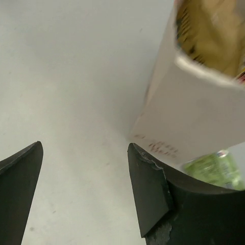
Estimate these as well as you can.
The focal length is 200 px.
- the light-green packet seen at (213, 168) horizontal offset from tool tip (metres; positive means left): -0.230
- the upright paper bag seen at (195, 110) offset left or right (metres; count left as positive): -0.110
